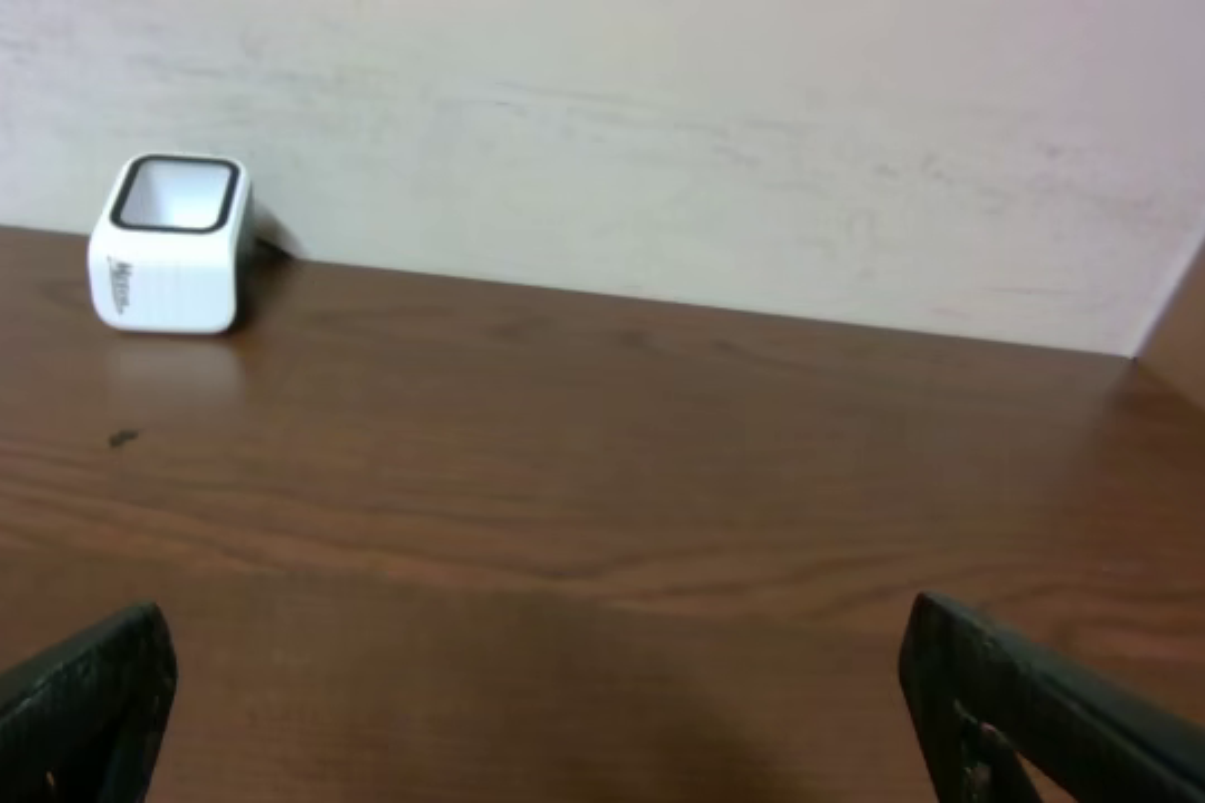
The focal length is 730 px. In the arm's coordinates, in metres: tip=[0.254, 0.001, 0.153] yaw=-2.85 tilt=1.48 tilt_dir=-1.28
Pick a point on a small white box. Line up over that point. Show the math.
Small white box: pixel (170, 242)
Where the gripper would land: below the picture
Offset right in the picture ≈ -0.218 m
Offset up in the picture ≈ 0.371 m
Picture right, in the arm's axes = (cos(yaw), sin(yaw)) = (cos(-2.85), sin(-2.85)) = (-0.958, -0.287)
Picture up, in the arm's axes = (-sin(yaw), cos(yaw)) = (0.287, -0.958)
Move = offset right * picture right + offset up * picture up = -0.218 * (-0.958, -0.287) + 0.371 * (0.287, -0.958) = (0.315, -0.293) m
Goal = tip + move = (0.254, 0.001) + (0.315, -0.293) = (0.569, -0.292) m
Distance to move = sqrt(0.315^2 + (-0.293)^2) = 0.430 m
Lined up already (within 0.02 m)? 0.430 >= 0.02, so no
